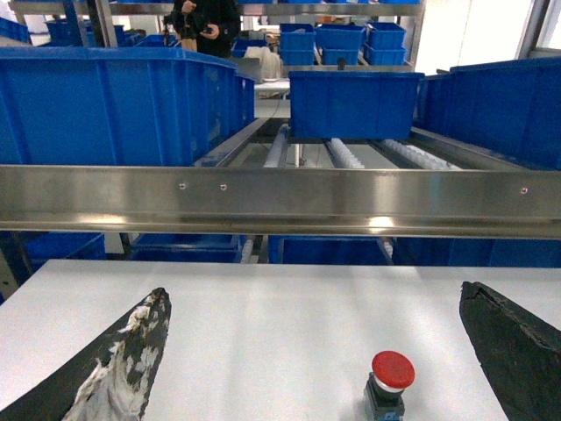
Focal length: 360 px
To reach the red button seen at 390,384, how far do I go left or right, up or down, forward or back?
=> right by 80mm, then down by 211mm, then forward by 116mm
